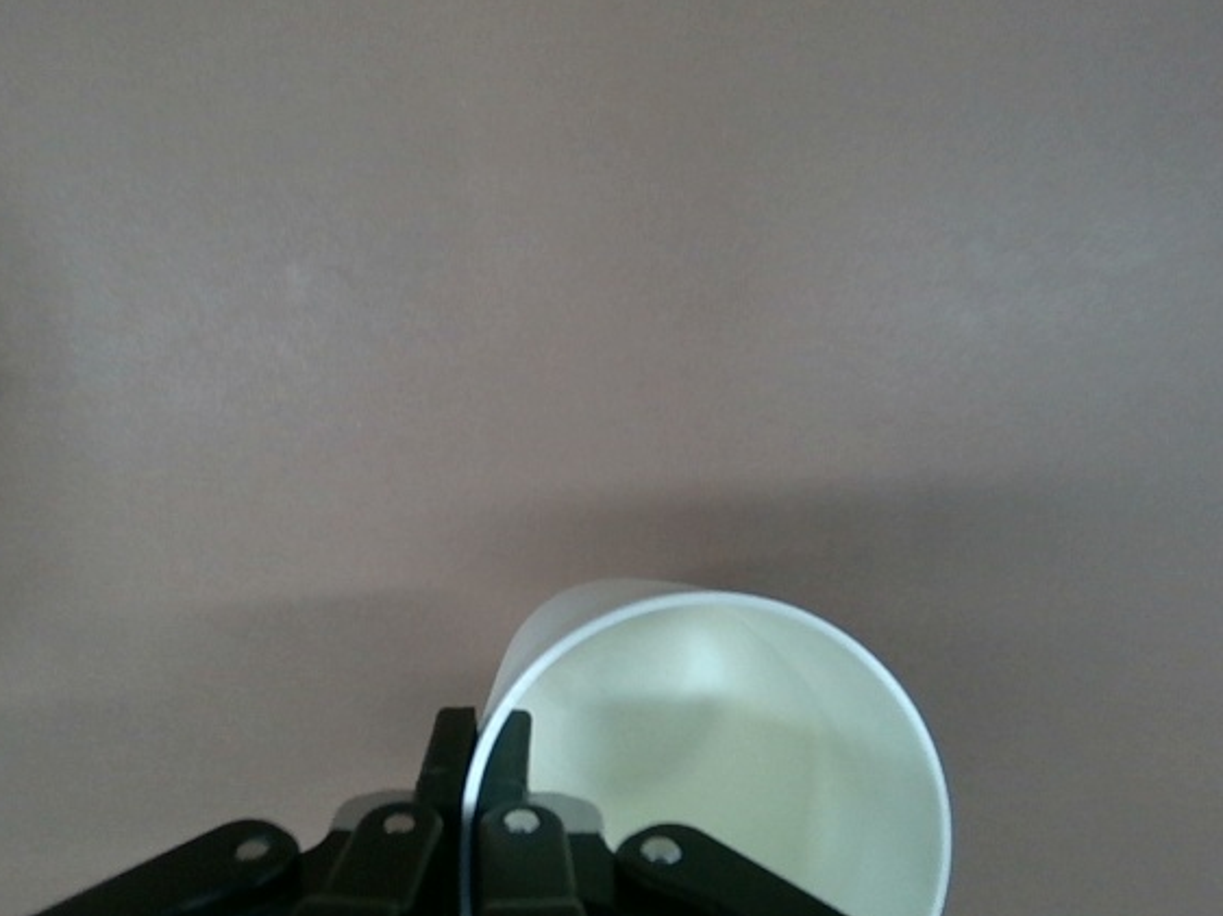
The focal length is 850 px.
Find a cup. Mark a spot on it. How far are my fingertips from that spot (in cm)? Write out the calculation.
Where the fingertips would meet: at (480, 789), depth ≈ 16.4 cm
Cup: at (723, 712), depth ≈ 20.1 cm
Ahead = object depth - fingertip depth = 20.1 - 16.4 = 3.7 cm
Right of the fingertips ≈ 5.6 cm
Down from the fingertips ≈ -0.4 cm
Straight-line distance = √(ahead² + right² + down²) = √(3.7² + 5.6² + (-0.4)²) = 6.7 cm
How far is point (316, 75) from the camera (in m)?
0.284
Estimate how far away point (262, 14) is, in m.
0.282
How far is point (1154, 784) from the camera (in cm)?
31.0
